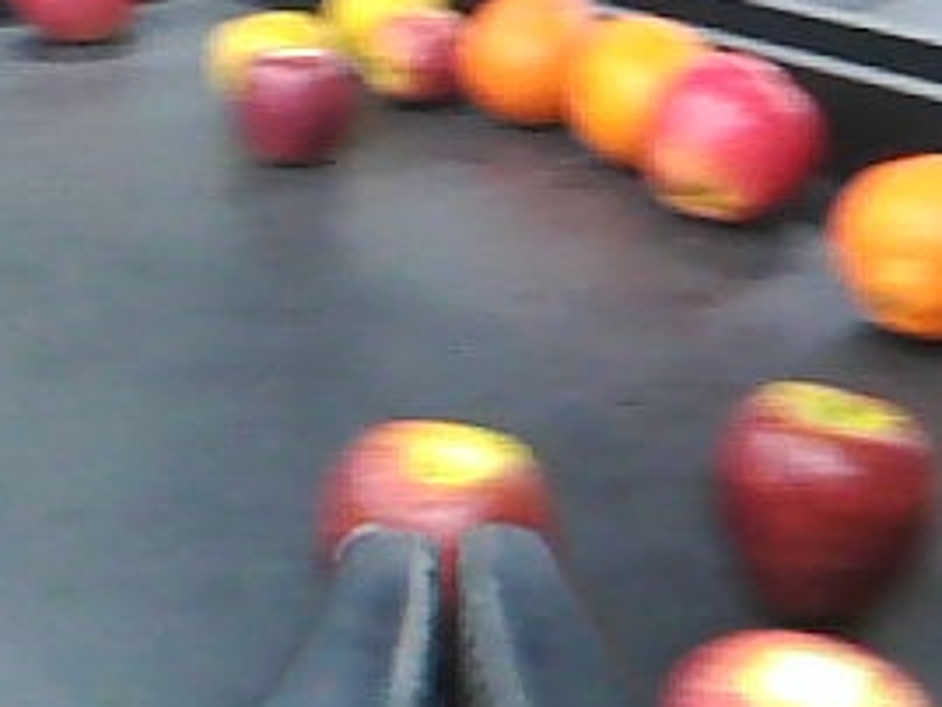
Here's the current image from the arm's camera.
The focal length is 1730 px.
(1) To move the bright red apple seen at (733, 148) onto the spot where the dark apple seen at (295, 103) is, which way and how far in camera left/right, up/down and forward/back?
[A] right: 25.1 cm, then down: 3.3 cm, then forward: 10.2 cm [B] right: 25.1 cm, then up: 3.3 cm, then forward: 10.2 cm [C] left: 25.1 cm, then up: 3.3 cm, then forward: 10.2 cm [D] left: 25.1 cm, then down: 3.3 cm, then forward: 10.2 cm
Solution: [C] left: 25.1 cm, then up: 3.3 cm, then forward: 10.2 cm
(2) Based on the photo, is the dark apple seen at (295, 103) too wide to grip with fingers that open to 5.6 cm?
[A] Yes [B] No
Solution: [A] Yes
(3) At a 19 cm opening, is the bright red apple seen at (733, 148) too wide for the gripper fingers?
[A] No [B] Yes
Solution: [A] No
